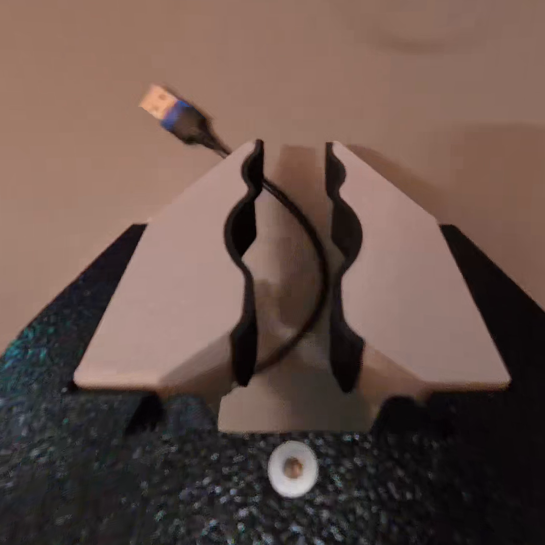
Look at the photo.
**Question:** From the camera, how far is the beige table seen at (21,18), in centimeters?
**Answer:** ~17.9 cm.

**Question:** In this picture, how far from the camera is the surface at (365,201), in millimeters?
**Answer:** ~101 mm.

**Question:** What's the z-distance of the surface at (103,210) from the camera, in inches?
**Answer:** ~7.2 in.

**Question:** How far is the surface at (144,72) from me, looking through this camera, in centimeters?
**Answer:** ~17.4 cm.

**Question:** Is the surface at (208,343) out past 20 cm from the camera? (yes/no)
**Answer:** No.

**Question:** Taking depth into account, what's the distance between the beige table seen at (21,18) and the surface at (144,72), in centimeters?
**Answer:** ~6.7 cm.

